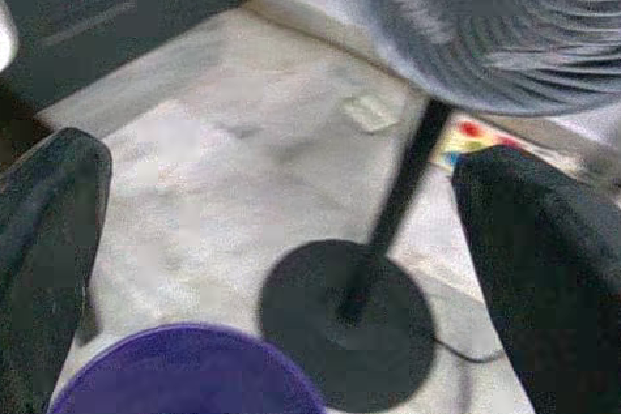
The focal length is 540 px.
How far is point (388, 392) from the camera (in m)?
0.776
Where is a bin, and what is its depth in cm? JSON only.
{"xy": [191, 397], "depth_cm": 59.9}
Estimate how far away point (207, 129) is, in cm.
115.1
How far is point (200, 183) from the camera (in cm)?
104.7
